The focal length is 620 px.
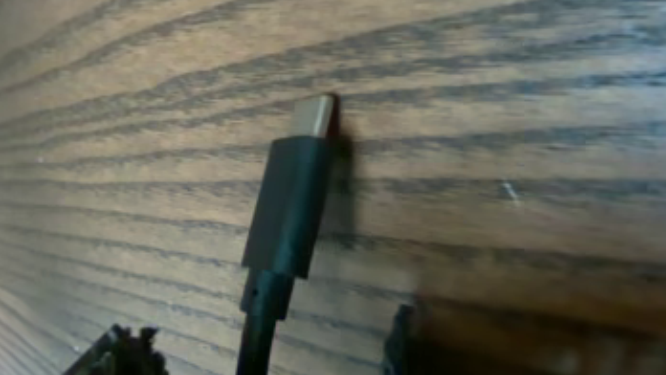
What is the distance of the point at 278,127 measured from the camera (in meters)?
0.105

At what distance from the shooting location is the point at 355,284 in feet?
0.341

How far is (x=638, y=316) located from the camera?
77 millimetres

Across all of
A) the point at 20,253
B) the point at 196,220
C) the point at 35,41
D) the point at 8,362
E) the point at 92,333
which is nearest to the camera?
the point at 196,220

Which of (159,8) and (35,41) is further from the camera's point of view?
(35,41)

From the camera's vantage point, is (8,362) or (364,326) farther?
(8,362)

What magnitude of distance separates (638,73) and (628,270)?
0.023 meters

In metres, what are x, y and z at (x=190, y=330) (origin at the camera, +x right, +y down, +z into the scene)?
(-0.032, 0.032, 0.140)

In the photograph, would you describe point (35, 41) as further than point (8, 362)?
No

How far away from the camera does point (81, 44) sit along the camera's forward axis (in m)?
0.137

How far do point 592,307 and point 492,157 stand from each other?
0.070ft

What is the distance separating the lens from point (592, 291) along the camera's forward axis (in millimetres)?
79

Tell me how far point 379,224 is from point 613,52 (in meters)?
0.041

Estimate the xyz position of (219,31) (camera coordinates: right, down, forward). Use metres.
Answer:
(-0.020, -0.028, 0.107)

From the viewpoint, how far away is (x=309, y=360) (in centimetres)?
11.7

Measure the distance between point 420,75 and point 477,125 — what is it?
0.010 metres

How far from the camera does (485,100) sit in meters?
0.080

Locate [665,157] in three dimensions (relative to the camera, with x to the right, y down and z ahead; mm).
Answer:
(35, -3, 70)

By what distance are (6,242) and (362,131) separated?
0.513ft

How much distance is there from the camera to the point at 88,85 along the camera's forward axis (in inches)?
5.50

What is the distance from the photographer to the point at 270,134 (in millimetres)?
106

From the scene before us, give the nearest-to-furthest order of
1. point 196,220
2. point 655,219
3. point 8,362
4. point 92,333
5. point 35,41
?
point 655,219 → point 196,220 → point 35,41 → point 92,333 → point 8,362

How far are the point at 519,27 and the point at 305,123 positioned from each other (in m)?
0.036
